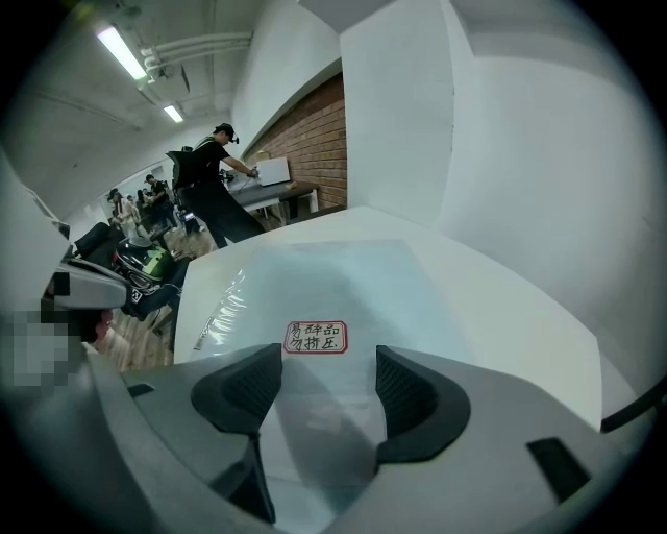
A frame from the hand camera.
Q: Determine whether the spot at pixel (278, 188) is located at a distance greater than 0.9 meters from the camera.
[1] Yes
[2] No
A: [1] Yes
Q: Which is the more distant of the spot at pixel (224, 260) and the spot at pixel (371, 131)?
[1] the spot at pixel (224, 260)
[2] the spot at pixel (371, 131)
A: [2] the spot at pixel (371, 131)
Q: What's the distance to the spot at pixel (307, 288) from the camera position?
[1] 0.175 meters
[2] 0.047 meters
[3] 0.091 meters
[4] 0.025 meters
A: [1] 0.175 meters
Q: camera to the spot at pixel (355, 339) distance pls
[1] 0.055 meters
[2] 0.085 meters
[3] 0.131 meters
[4] 0.036 meters
A: [3] 0.131 meters
